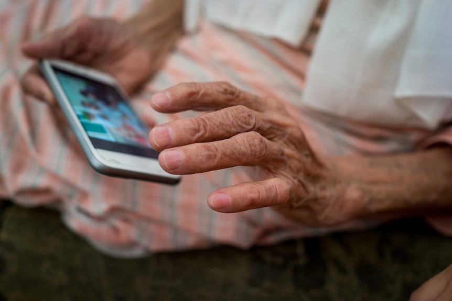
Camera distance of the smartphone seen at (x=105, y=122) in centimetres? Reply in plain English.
Judging by eye, the smartphone seen at (x=105, y=122) is 41.0 centimetres from the camera.
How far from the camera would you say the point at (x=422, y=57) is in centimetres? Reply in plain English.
Looking through the camera, the point at (x=422, y=57) is about 42.2 centimetres away.
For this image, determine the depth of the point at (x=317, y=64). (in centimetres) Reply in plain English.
The point at (x=317, y=64) is at a depth of 45.6 centimetres.
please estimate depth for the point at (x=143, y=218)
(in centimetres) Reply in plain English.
Along the camera's viewing axis, the point at (x=143, y=218) is 46.5 centimetres out.
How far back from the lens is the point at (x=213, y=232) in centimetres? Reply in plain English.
The camera sees the point at (x=213, y=232) at a depth of 46.0 centimetres.
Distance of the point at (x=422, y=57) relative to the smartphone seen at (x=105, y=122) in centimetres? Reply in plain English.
The straight-line distance between the smartphone seen at (x=105, y=122) and the point at (x=422, y=57) is 25.3 centimetres.
